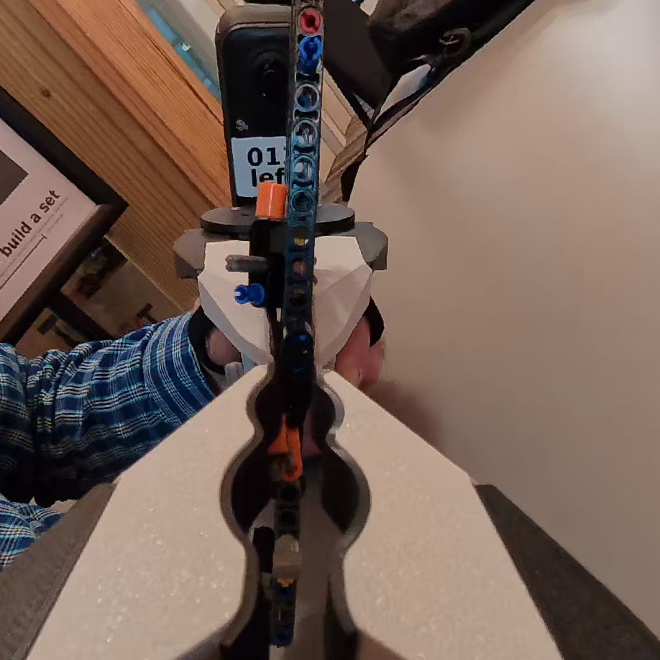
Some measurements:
Query: If I'm looking through this camera, how far away is the spot at [262, 303] (millimetres)? Tell me briefly.
Result: Maybe 164 millimetres.
Query: Distance of the spot at [413, 406] from the lens (millimetres)? Tell me briefly.
Result: Somewhere near 290 millimetres.
Query: Give me the range from the camera to the spot at [645, 535]. Answer in millimetres. Tell me briefly.
Result: Its depth is about 162 millimetres.
Query: Is the spot at [229, 90] nearer than 600 millimetres to the camera or not? Reply YES or NO.
Result: YES
Query: Nearer to camera: the spot at [1, 153], or the spot at [564, 507]? Tell me briefly.
Result: The spot at [564, 507], by the look of it.
Query: How far back from the lens is the spot at [610, 393] (millimetres)? Tell me briefly.
Result: Close to 212 millimetres.
Query: Measure the spot at [645, 535] to the spot at [564, 507], straight line. Answer in millimetres. Tell me briefly.
Result: I'd say 28 millimetres.
